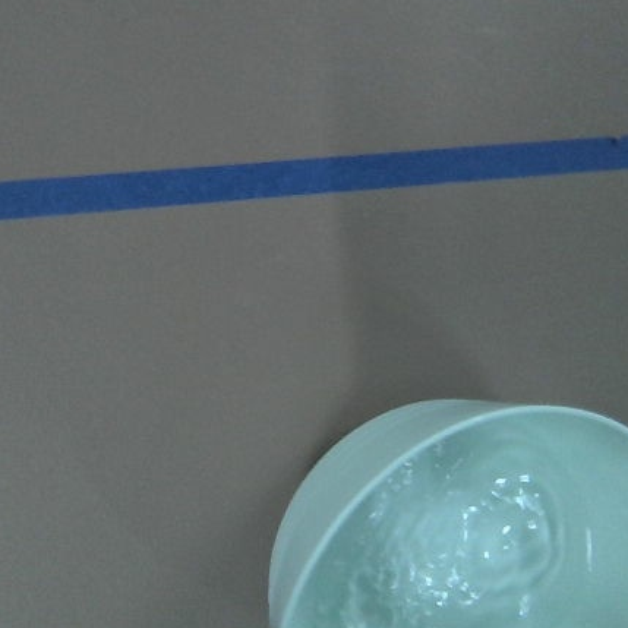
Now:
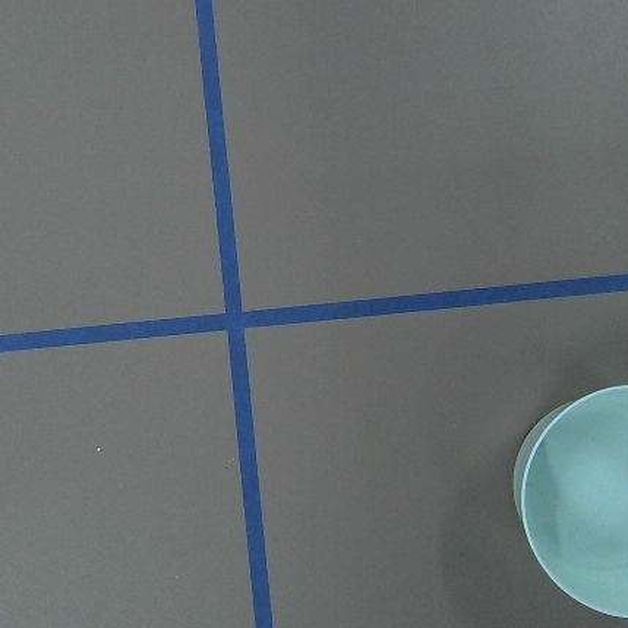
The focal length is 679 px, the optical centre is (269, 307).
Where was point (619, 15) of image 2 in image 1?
out of view
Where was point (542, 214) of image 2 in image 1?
[337, 6]
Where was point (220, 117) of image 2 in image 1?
out of view
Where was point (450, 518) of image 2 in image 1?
[137, 620]
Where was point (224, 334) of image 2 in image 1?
out of view
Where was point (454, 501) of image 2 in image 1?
[145, 589]
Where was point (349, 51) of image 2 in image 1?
out of view
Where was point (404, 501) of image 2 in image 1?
[45, 595]
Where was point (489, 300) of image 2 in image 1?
[219, 195]
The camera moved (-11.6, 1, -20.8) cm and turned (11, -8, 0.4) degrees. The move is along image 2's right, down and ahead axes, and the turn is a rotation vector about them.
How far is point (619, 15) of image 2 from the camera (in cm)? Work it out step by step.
Match in image 1: out of view, so can't triangulate
Depth by eye ≈ 40.1 cm
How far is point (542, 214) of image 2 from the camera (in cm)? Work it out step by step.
Match in image 1: (337, 6)
Lens distortion: small
With the camera's turn undone = (337, 6) rotated by (-11, 8, -0.4) degrees = (426, 146)
Parallax in x = 426 - 542 = -116 px
Pixels from centre = 426 - 269 = 157 px
Depth = (focal length · move right - pixels from centre · move ahead) / parallax = (679 · (-11.6) - 157 · (-20.8)) / (-116) = (-7876.4 - (-3265.6)) / (-116) = -4610.8 / (-116) = 39.7 cm
